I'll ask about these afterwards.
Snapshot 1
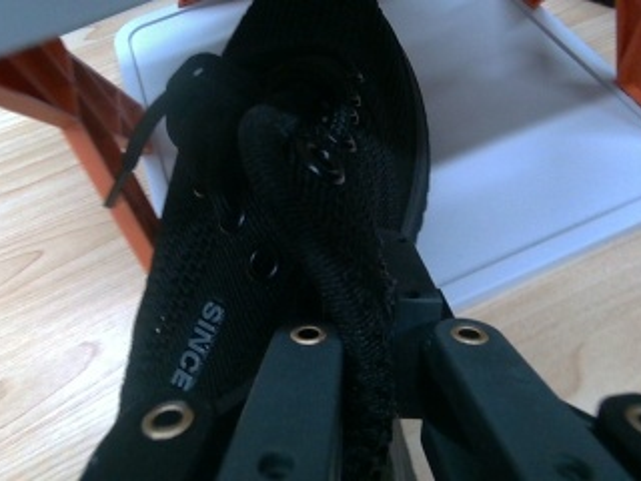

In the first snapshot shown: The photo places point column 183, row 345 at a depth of 3.8 in.
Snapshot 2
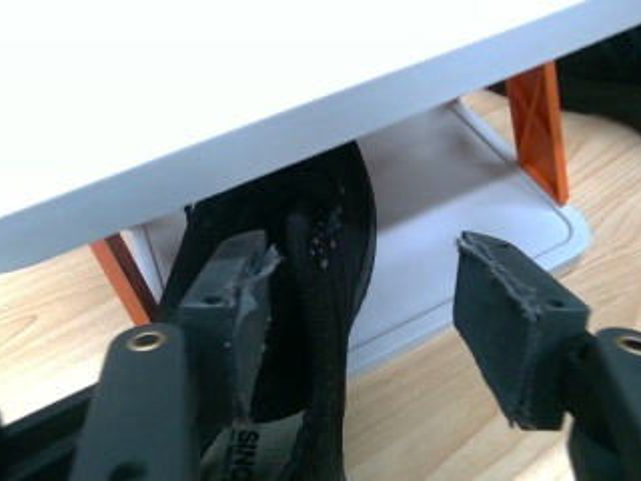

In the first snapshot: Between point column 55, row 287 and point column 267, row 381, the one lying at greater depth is point column 55, row 287.
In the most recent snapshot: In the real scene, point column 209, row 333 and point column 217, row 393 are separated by 0.4 in, point to point.
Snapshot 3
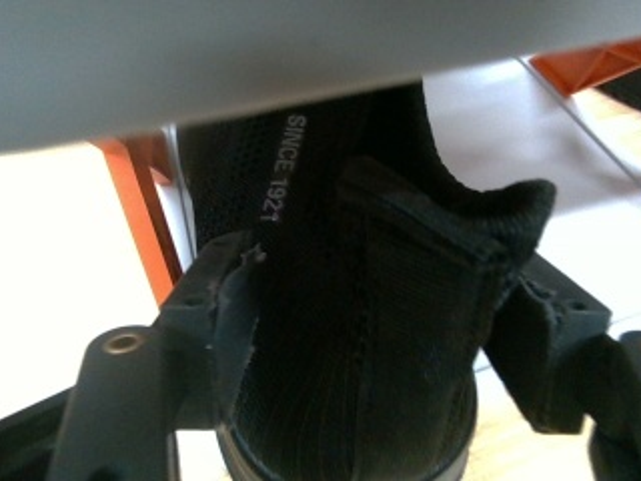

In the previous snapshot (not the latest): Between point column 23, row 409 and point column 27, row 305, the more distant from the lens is point column 27, row 305.
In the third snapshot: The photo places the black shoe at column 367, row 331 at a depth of 3.5 in.
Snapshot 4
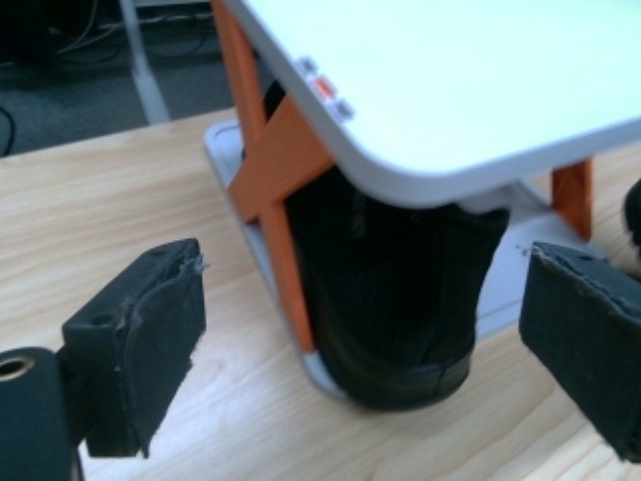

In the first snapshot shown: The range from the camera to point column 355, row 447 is 2.9 in.
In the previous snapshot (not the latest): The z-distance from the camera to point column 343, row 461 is 3.8 in.
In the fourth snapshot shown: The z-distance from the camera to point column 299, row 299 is 11.7 in.
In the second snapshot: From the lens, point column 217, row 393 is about 2.9 in away.
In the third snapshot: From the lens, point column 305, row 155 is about 4.2 in away.
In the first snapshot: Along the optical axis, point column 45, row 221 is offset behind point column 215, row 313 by 5.4 in.
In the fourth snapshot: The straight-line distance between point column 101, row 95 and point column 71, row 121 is 4.9 in.
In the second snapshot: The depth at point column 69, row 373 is 8.8 in.
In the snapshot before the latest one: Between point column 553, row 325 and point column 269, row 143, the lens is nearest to point column 553, row 325.
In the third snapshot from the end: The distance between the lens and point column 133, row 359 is 2.5 in.
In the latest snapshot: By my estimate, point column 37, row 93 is 44.7 in from the camera.
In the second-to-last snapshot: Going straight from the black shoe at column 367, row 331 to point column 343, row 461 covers 1.2 in.
